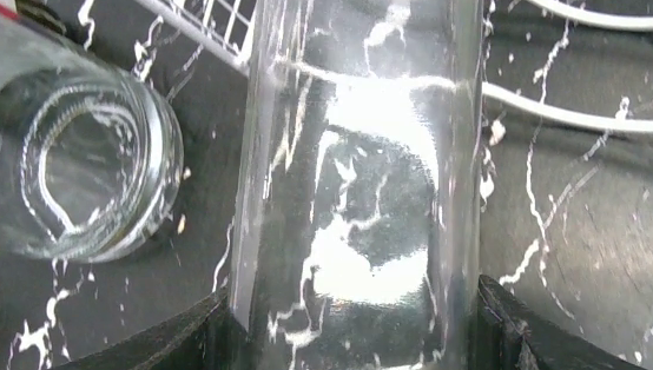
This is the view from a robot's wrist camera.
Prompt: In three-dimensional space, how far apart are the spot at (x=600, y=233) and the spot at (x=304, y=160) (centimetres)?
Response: 11.8

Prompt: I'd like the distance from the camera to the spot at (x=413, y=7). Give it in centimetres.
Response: 12.1

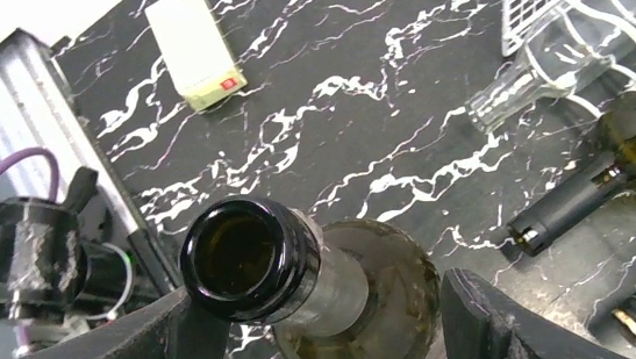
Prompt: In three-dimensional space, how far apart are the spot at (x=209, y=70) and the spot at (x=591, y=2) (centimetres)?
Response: 31.7

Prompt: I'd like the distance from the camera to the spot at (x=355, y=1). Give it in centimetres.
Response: 48.1

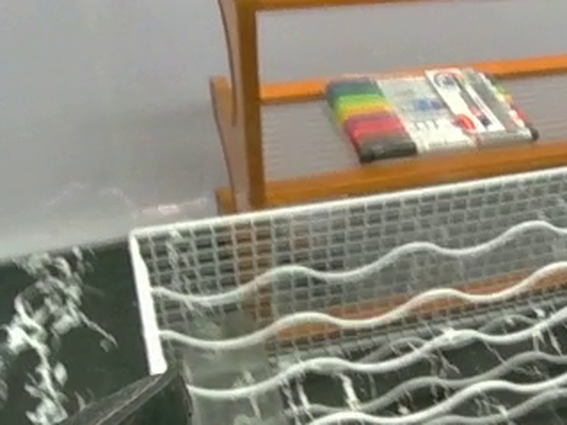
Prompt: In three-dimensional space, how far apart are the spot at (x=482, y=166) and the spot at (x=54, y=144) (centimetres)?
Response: 36.1

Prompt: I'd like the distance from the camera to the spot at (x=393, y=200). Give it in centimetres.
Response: 52.4

